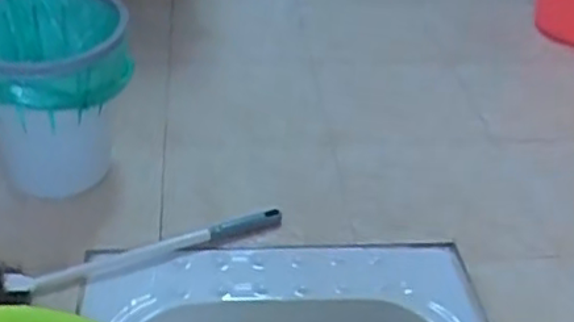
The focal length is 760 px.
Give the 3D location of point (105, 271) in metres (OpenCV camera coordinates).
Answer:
(-0.255, 0.156, 1.061)

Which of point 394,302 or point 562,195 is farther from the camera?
point 562,195

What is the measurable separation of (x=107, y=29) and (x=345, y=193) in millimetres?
458

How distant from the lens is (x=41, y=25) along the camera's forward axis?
1.170 m

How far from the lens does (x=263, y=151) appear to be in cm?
138.6

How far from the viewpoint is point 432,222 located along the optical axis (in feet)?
3.901

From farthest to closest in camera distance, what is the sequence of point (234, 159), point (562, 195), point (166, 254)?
point (234, 159) > point (562, 195) > point (166, 254)

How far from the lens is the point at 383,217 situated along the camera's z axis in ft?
3.942

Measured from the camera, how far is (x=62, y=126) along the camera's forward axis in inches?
43.26

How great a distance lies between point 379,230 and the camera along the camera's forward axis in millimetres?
1189

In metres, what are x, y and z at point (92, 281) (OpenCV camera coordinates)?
(-0.272, 0.170, 1.054)

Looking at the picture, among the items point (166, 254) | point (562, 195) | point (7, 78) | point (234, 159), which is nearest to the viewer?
point (7, 78)

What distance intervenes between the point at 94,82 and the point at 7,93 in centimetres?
11.6

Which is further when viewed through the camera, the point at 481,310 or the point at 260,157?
the point at 260,157

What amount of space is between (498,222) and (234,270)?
16.25 inches

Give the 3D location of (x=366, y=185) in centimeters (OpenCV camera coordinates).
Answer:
(12.8, 4.0, 123.2)

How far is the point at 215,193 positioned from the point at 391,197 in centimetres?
40.0

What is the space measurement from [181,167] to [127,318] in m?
0.472

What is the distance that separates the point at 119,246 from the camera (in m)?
1.138

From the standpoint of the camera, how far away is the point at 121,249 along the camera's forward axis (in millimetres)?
1127

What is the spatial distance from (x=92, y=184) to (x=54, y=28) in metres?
0.251

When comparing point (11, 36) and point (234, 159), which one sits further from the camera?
point (234, 159)

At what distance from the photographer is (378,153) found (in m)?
1.266
